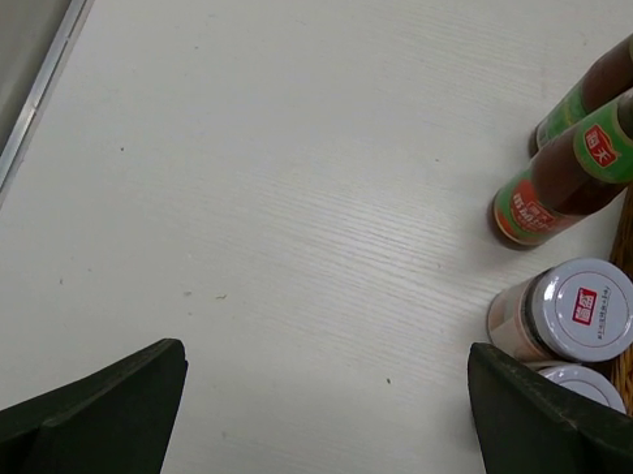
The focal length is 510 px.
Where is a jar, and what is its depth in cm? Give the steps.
Location: (576, 311)
Opposite edges: (562, 264), (564, 360)
Size in pixels = sqrt((564 - 562)^2 + (360 - 264)^2) = 96 px
Physical size ≈ 5.5 cm
Depth = focal length * physical size / size in pixels = 510 * 5.5 / 96 = 29.2 cm
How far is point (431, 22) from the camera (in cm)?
42.0
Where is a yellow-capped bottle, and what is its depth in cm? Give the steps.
Location: (576, 175)
Opposite edges: (585, 117), (632, 180)
Size in pixels = sqrt((632 - 585)^2 + (180 - 117)^2) = 79 px
Physical size ≈ 4.0 cm
Depth = focal length * physical size / size in pixels = 510 * 4.0 / 79 = 25.8 cm
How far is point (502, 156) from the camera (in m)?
0.405
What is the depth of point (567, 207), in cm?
30.0
